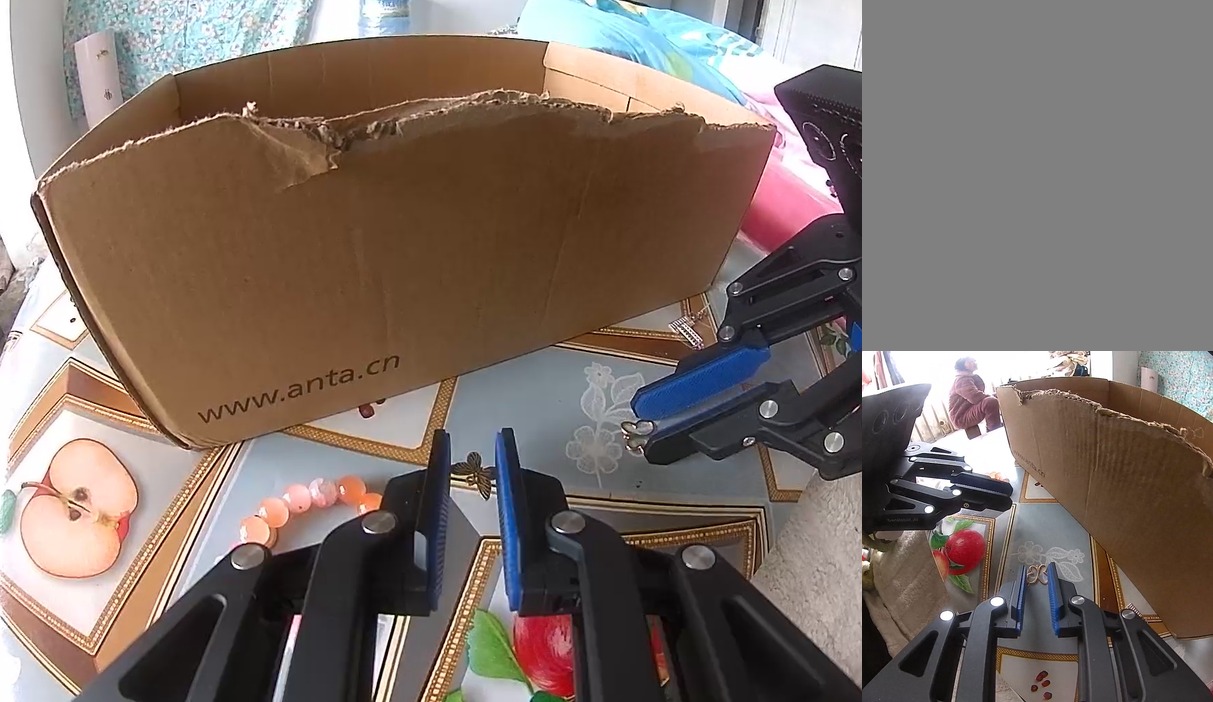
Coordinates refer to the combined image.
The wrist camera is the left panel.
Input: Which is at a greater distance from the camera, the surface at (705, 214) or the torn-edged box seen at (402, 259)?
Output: the surface at (705, 214)
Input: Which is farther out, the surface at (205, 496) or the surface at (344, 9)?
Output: the surface at (344, 9)
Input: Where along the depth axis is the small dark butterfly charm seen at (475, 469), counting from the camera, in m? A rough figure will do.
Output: around 0.14 metres
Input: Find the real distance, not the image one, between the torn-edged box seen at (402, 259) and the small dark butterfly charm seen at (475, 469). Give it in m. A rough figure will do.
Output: around 0.07 metres
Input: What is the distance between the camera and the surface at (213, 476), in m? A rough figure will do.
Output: around 0.14 metres
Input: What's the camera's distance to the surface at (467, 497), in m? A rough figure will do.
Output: around 0.14 metres
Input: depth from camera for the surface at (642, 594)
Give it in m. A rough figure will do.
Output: around 0.06 metres
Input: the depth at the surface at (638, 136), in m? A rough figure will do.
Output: around 0.12 metres
